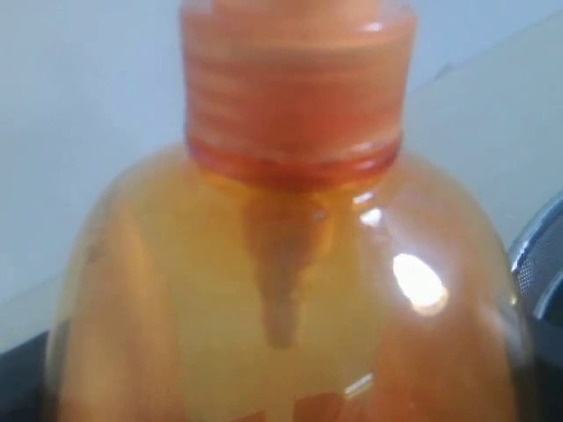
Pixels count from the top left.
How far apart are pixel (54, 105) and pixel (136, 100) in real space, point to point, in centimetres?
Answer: 6.6 cm
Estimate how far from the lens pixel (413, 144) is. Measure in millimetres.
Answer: 420 mm
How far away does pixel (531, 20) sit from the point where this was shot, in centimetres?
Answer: 46.0 cm
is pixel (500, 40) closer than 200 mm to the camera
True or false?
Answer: False
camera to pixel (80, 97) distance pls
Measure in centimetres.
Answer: 37.5 cm
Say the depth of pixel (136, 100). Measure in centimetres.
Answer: 38.8 cm
